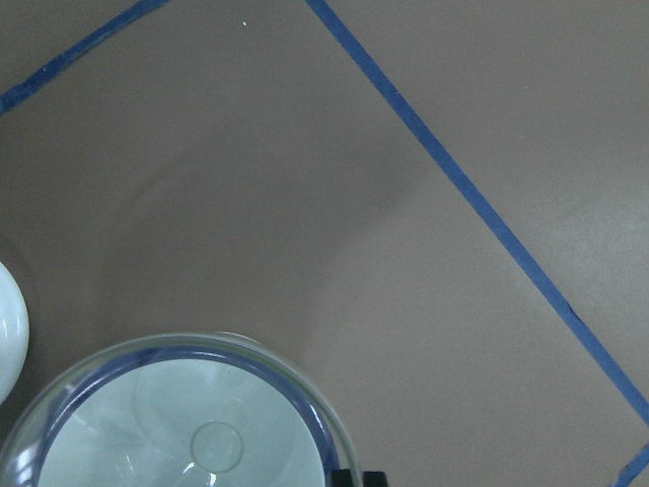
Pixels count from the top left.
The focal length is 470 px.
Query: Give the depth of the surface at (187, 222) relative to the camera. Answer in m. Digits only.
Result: 0.266
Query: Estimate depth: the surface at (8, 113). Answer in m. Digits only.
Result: 0.260
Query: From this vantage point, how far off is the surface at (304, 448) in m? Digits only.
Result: 0.212
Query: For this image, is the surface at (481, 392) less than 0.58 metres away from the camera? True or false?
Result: true
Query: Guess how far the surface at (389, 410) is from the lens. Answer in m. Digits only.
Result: 0.272
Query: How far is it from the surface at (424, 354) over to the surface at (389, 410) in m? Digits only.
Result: 0.038
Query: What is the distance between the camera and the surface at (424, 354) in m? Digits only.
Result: 0.277
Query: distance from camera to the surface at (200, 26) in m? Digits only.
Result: 0.276
